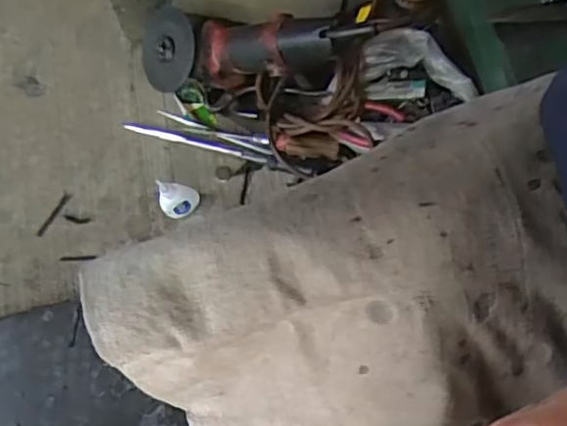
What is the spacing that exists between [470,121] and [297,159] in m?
0.388

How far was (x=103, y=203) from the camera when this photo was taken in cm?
74.0

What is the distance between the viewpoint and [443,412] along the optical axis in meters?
0.278

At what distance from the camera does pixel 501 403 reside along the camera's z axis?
11.63 inches

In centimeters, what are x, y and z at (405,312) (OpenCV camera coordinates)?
(5.2, 4.2, 27.3)

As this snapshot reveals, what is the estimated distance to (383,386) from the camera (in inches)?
11.40

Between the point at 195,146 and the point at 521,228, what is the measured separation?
51.4 centimetres

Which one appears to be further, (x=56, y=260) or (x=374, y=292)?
(x=56, y=260)

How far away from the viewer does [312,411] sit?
1.050 feet

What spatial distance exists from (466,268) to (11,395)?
0.592m

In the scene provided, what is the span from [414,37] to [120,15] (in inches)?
13.55

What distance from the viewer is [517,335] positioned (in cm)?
27.8

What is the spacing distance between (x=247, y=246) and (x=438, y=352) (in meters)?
0.095

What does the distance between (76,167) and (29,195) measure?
63 mm

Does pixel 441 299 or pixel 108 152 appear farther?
pixel 108 152

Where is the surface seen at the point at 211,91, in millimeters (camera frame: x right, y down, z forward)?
(-79, -135, 727)

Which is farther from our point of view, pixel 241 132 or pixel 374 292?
pixel 241 132

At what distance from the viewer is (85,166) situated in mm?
749

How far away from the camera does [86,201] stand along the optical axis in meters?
0.742

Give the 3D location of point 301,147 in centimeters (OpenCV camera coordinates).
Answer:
(2.0, -7.1, 70.4)

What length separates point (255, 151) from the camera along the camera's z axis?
72.1 cm
